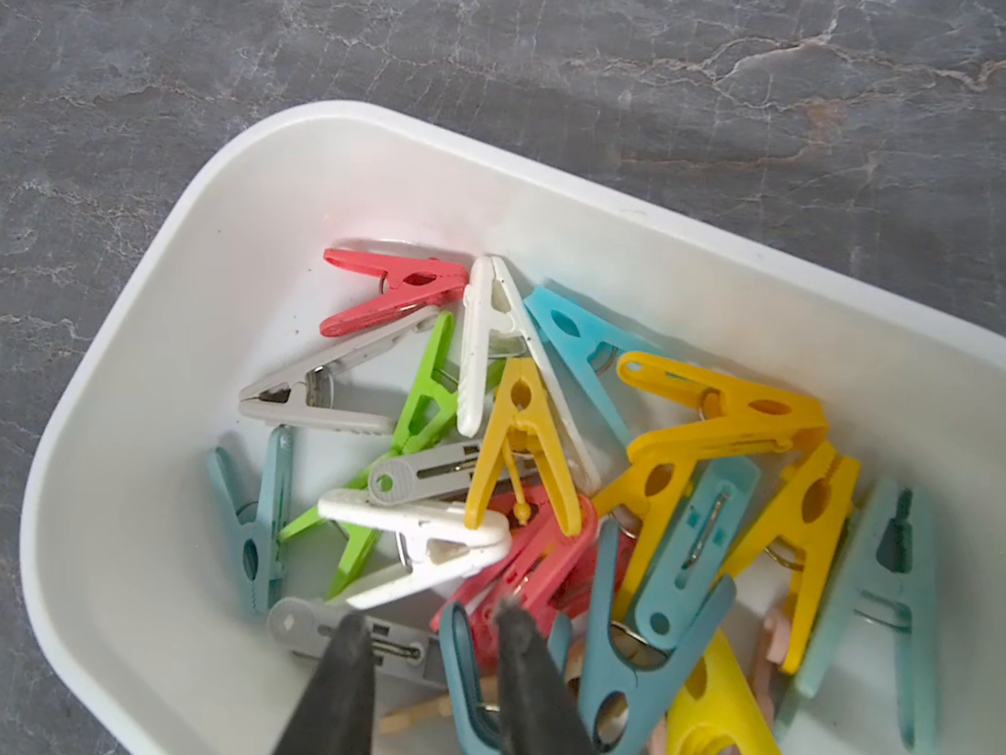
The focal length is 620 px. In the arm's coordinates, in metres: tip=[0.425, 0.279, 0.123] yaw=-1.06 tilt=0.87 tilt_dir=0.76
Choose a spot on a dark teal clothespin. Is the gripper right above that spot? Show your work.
Dark teal clothespin: pixel (463, 672)
Spot straight below the gripper: (504, 618)
Offset right in the image ≈ -0.012 m
Offset up in the image ≈ -0.013 m
Image right, in the arm's axes = (cos(yaw), sin(yaw)) = (cos(-1.06), sin(-1.06)) = (0.489, -0.872)
Image up, in the arm's axes = (-sin(yaw), cos(yaw)) = (0.872, 0.489)
Move = offset right × image right + offset up × image up = -0.012 × (0.489, -0.872) + (-0.013) × (0.872, 0.489) = (-0.017, 0.004) m
New position = tip + move = (0.425, 0.279) + (-0.017, 0.004) = (0.408, 0.283) m
Length of the move = √((-0.017)² + 0.004²) = 0.017 m
Lined up (within 0.02 m)? 0.017 < 0.02, so yes
